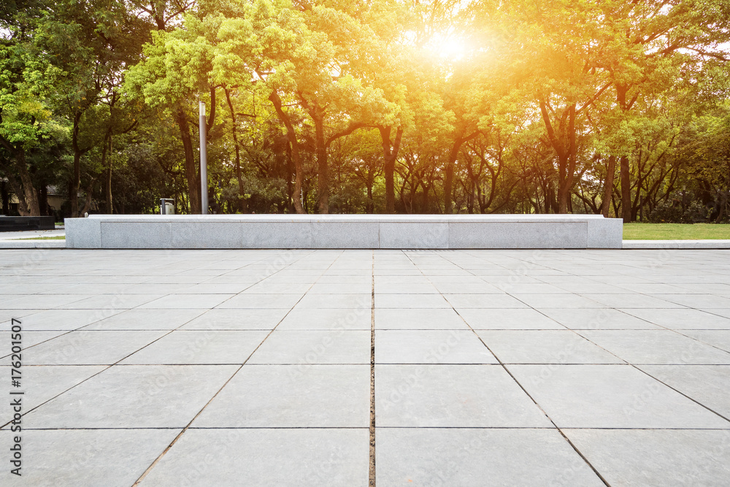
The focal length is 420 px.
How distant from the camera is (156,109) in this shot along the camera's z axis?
2012 cm

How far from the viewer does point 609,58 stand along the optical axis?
18078 mm

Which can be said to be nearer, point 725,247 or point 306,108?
point 725,247

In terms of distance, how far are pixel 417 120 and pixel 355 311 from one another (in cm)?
2034

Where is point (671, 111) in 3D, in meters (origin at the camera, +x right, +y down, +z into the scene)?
(19.19, -8.28, 26.16)

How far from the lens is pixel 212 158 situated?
3153 centimetres

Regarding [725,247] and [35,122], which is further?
[35,122]

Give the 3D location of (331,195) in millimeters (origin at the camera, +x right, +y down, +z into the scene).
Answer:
(-2833, -4109, 35594)

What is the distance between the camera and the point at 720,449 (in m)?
2.14

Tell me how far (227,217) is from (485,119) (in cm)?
1560

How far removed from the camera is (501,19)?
1983 cm

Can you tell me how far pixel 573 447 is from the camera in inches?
85.0

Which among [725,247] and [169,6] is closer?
[725,247]

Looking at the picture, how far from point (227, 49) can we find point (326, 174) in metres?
7.74

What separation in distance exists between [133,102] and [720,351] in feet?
82.6

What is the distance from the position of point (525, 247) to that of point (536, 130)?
18004 millimetres

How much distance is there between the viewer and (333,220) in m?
12.8

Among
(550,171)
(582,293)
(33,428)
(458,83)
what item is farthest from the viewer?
(550,171)

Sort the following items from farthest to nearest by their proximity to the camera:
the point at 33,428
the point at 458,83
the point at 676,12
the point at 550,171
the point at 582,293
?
1. the point at 550,171
2. the point at 458,83
3. the point at 676,12
4. the point at 582,293
5. the point at 33,428

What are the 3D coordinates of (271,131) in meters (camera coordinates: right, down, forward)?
(-7.01, -8.47, 31.45)

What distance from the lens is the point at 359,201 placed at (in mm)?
37062

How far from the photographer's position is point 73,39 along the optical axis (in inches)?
794

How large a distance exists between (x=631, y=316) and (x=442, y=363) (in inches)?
110
